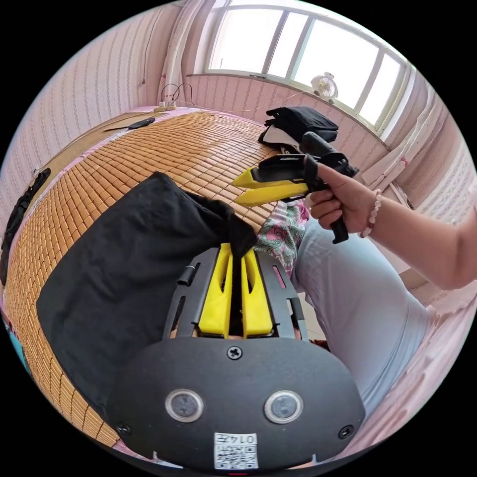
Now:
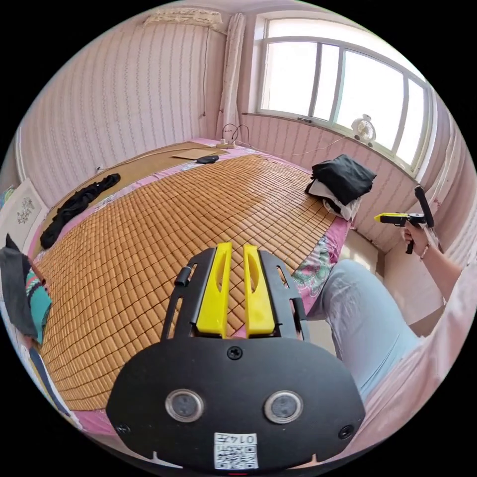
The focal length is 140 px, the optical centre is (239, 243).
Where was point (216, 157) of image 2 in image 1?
[151, 119]
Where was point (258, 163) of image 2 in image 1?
[201, 119]
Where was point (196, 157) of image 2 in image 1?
[129, 124]
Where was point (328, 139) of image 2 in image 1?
[283, 94]
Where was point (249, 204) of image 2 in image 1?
[186, 158]
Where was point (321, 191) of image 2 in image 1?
[278, 137]
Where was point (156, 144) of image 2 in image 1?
[90, 124]
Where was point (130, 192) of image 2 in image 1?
[55, 182]
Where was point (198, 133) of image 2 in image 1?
[136, 102]
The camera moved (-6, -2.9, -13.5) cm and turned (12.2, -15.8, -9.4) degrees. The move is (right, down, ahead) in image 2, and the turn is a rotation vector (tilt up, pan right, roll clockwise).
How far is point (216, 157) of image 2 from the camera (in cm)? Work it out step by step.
Match in image 1: (151, 119)
Lens distortion: too large to triangulate
Depth ≈ 98.9 cm
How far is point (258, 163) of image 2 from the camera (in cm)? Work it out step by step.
Match in image 1: (201, 119)
Lens distortion: too large to triangulate
Depth ≈ 97.8 cm
